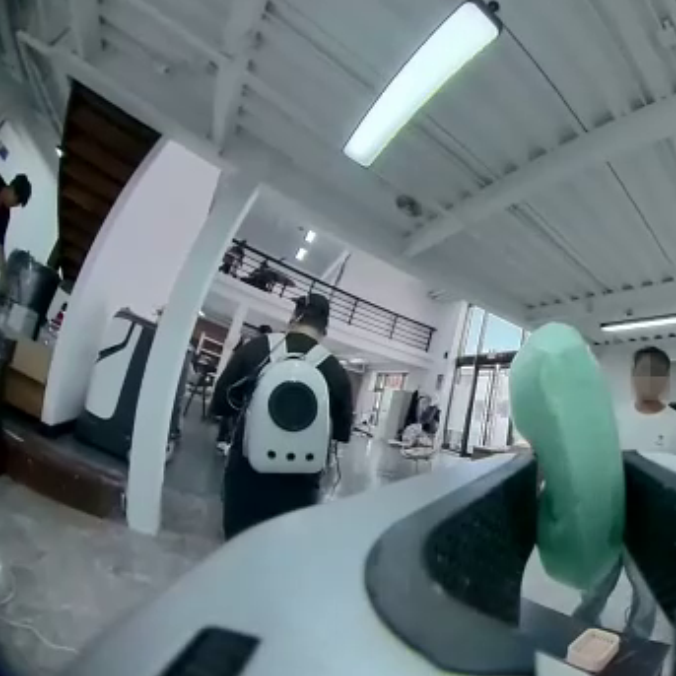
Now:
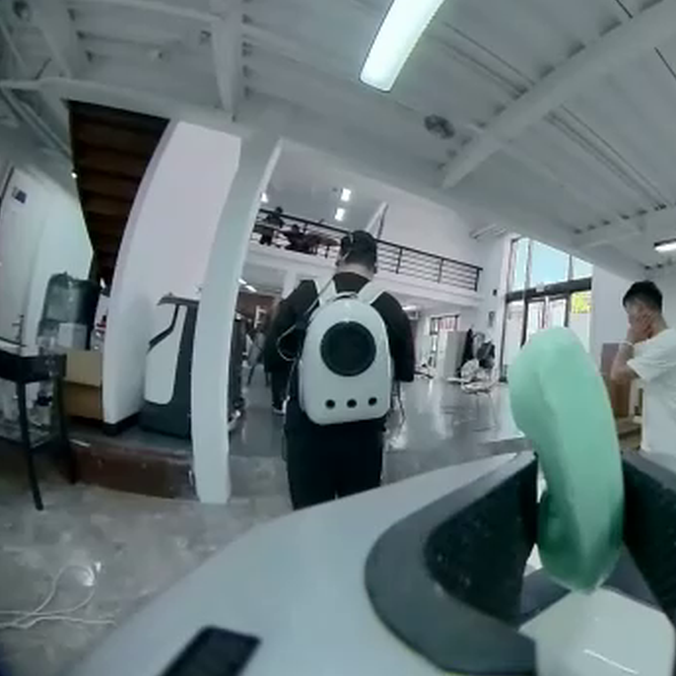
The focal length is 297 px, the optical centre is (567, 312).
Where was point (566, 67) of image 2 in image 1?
[528, 168]
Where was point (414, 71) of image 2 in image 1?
[394, 153]
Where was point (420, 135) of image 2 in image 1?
[391, 208]
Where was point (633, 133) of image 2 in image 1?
[584, 227]
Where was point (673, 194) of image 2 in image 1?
[618, 281]
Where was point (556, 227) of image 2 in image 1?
[510, 302]
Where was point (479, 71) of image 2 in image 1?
[452, 160]
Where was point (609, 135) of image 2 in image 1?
[562, 227]
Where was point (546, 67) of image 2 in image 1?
[511, 166]
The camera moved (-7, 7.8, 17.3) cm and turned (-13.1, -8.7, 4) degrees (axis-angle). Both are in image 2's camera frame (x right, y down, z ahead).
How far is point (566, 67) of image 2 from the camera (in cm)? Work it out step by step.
In image 1: (528, 168)
Lens distortion: too large to triangulate
Depth by eye ≈ 140.7 cm
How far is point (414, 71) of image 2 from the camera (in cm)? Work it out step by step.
In image 1: (394, 153)
Lens distortion: too large to triangulate
Depth by eye ≈ 145.1 cm
